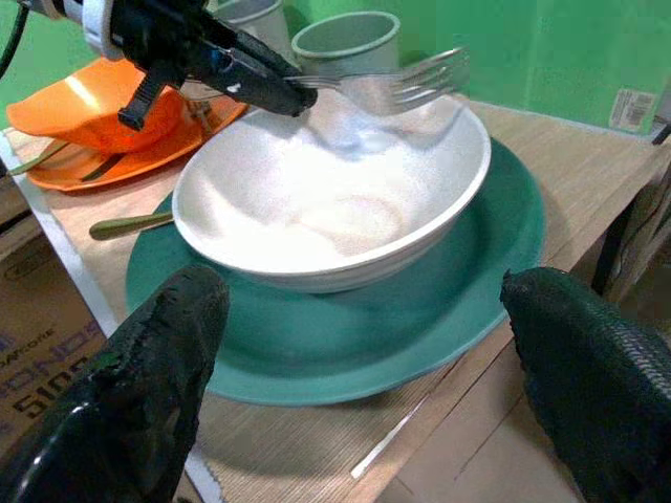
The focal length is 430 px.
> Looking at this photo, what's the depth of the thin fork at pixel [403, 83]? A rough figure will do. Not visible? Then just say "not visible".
Roughly 24 cm.
